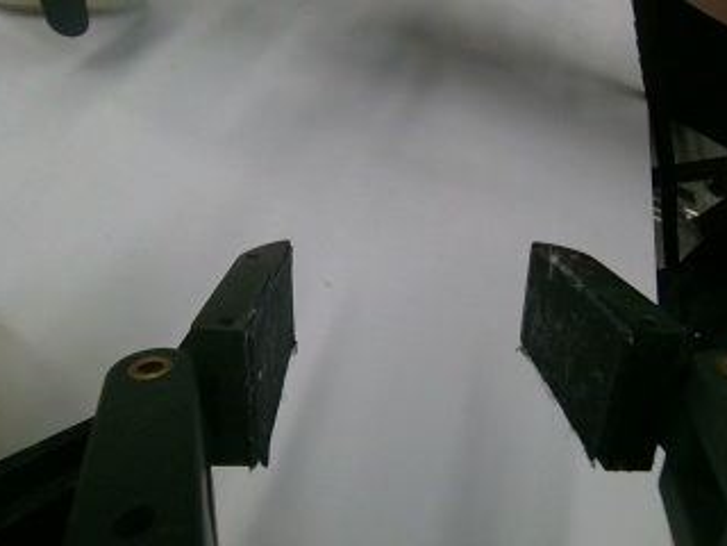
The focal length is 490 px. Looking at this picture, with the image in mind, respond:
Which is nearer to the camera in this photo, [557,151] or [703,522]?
[703,522]

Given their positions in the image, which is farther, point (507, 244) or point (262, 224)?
point (507, 244)

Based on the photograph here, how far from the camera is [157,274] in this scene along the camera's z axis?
179mm

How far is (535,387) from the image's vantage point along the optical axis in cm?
20.1

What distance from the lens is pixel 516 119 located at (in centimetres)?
28.0

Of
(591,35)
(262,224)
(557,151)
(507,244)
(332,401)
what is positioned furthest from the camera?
(591,35)

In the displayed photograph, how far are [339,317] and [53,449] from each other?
13.1cm

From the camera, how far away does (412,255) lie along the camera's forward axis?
0.707 feet

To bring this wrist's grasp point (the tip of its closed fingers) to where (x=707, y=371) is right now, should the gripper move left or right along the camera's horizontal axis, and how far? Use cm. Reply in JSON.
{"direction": "right", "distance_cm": 3.8}

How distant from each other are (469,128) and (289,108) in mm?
96

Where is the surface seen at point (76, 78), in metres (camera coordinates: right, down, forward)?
(-0.124, -0.084, 0.210)

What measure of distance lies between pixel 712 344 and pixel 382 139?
20.9 cm

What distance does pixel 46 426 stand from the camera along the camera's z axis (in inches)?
5.76

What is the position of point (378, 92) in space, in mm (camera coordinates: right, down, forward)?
(8, -94, 258)

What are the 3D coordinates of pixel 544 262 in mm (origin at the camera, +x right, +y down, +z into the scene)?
(36, -2, 98)

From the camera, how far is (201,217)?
195mm

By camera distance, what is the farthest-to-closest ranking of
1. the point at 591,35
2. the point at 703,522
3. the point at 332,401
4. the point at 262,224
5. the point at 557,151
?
the point at 591,35 > the point at 557,151 > the point at 262,224 > the point at 332,401 > the point at 703,522

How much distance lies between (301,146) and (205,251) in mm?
70

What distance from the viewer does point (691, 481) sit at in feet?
0.222

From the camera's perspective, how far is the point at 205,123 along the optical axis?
21.8 cm

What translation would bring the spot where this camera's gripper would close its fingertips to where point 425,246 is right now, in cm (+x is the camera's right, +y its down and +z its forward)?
(1.8, -1.4, 10.8)

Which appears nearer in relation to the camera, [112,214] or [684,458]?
[684,458]

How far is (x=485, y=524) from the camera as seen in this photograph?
0.557 feet

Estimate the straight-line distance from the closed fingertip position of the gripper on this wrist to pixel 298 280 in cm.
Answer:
8.9

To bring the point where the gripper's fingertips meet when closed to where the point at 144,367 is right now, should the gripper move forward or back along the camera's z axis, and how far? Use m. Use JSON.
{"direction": "back", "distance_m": 0.041}

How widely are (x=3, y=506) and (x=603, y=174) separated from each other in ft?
0.966

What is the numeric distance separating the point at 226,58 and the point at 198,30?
0.071ft
